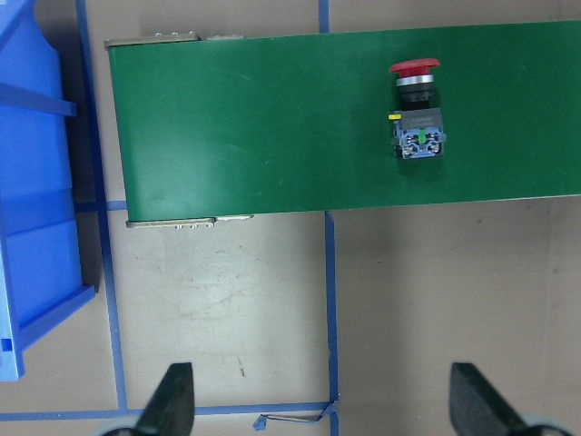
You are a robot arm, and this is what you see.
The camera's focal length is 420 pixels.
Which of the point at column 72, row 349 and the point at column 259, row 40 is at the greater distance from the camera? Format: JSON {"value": "point at column 72, row 349"}
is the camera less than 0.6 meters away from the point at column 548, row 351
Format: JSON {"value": true}
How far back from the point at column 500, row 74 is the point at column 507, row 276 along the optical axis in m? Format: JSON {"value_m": 0.096}
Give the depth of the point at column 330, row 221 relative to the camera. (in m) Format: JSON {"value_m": 0.449}
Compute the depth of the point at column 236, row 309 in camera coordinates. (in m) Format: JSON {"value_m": 0.464}
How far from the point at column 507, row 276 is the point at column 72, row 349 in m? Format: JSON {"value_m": 0.488}
